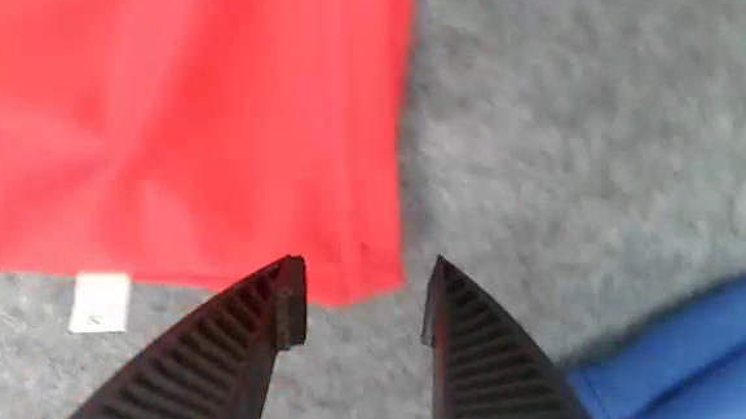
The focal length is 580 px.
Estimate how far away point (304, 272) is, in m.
0.13
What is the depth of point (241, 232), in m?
0.18
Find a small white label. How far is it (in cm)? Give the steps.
Pixel: (100, 300)
Opposite edges: (73, 303), (129, 303)
Size in pixels = 129 − 73 = 56 px
Actual size ≈ 1.8 cm
Distance from the camera = focal length × actual size / size in pixels = 580 × 1.8 / 56 = 18.6 cm
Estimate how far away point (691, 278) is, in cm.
18.2
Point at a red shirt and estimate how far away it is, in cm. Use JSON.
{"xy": [358, 259], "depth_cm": 18.0}
